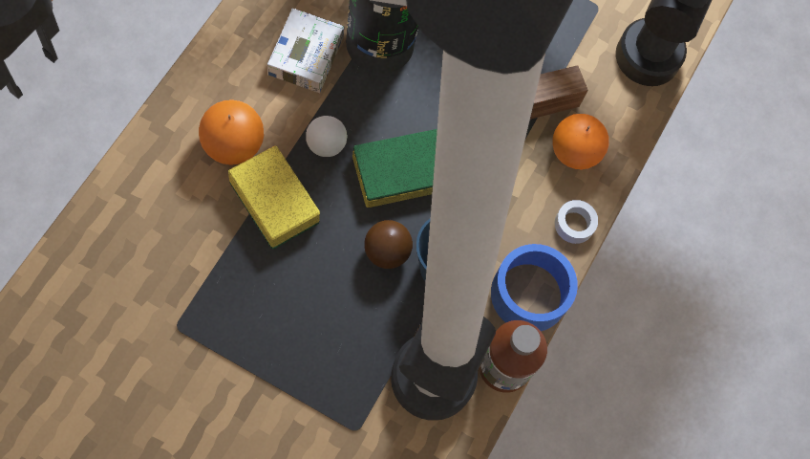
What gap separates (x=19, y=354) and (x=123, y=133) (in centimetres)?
29.2

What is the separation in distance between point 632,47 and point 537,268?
320mm

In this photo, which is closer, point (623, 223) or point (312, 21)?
point (312, 21)

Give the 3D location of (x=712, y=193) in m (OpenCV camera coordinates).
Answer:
(0.678, -0.079, 2.419)

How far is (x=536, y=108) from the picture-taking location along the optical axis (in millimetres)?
1363

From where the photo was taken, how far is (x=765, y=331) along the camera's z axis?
91.21 inches

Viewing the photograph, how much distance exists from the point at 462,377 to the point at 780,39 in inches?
70.73

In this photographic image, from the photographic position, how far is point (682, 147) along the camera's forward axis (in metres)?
2.452

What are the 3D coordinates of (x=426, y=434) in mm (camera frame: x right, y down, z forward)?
(24, 232, 1239)

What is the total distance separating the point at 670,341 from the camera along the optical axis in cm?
228.8

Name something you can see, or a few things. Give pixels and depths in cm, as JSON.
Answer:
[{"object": "bottle", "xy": [513, 356], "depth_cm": 117.2}]

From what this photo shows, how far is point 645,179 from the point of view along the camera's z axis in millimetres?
2416

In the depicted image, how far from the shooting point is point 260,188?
128.4 centimetres

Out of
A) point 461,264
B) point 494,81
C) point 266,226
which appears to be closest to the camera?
point 494,81

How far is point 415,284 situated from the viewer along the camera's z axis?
129.8 cm

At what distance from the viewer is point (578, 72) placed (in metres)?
1.367

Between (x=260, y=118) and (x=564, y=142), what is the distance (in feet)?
1.209

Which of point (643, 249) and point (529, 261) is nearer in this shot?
point (529, 261)
